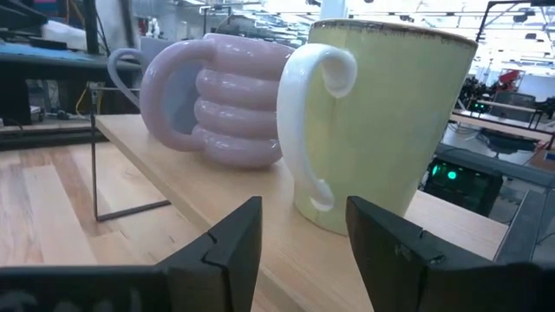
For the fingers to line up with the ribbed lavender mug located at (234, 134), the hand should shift 46 mm left.
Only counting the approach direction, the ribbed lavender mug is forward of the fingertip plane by 127 mm.
